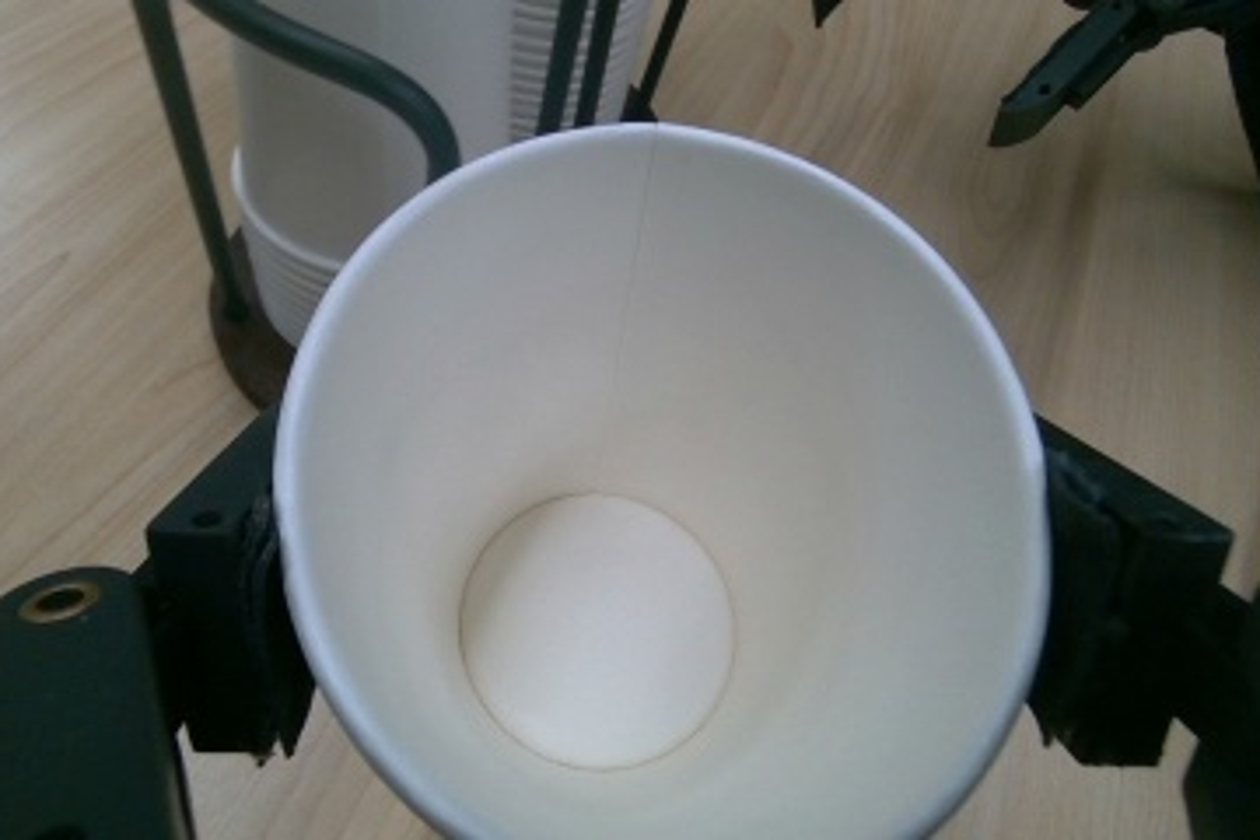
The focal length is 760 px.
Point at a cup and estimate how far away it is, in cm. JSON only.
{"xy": [659, 456], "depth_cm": 12.6}
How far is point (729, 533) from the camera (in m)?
0.12
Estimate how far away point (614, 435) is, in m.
0.12
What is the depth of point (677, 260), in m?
0.09
